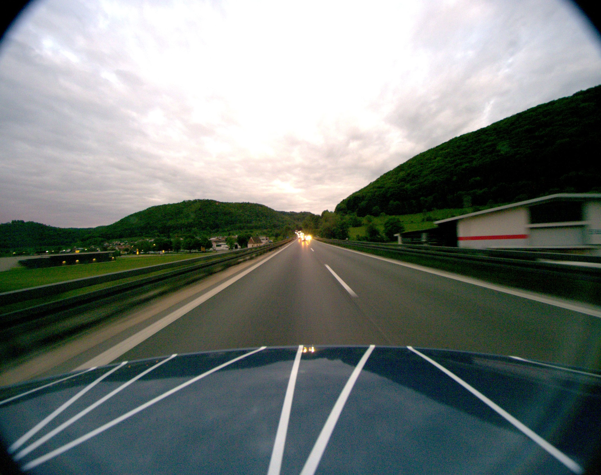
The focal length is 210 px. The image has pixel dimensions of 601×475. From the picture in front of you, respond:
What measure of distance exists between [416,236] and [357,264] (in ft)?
157

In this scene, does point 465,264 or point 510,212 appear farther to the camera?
point 510,212

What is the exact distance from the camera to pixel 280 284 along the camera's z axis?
25.3 ft

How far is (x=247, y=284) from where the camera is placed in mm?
7887

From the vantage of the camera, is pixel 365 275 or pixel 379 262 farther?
pixel 379 262

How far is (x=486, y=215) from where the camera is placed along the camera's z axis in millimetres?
32442

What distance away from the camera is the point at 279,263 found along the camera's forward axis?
45.6 ft

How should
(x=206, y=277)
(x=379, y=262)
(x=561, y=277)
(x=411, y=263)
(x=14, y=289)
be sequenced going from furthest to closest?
1. (x=14, y=289)
2. (x=379, y=262)
3. (x=411, y=263)
4. (x=206, y=277)
5. (x=561, y=277)

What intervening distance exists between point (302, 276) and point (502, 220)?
37384 millimetres

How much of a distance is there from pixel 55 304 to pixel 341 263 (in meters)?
11.7

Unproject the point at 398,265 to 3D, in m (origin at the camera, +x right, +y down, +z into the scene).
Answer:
(5.29, 1.38, 11.51)

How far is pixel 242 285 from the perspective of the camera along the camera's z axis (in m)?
7.70

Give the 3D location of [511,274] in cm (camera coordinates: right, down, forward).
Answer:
(601, 99, 605)

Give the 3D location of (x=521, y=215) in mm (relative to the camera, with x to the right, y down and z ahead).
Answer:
(31270, -3452, 30074)

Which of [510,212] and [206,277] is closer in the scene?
[206,277]

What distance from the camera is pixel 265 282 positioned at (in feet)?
26.5

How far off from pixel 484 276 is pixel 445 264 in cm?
213

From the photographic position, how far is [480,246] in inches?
1303

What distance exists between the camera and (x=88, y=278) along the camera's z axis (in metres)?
38.2

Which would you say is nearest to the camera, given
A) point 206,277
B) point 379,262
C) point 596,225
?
point 206,277

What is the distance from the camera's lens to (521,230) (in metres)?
30.1

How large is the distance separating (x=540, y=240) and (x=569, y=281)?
120ft

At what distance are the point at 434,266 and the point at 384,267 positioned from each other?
2195 mm
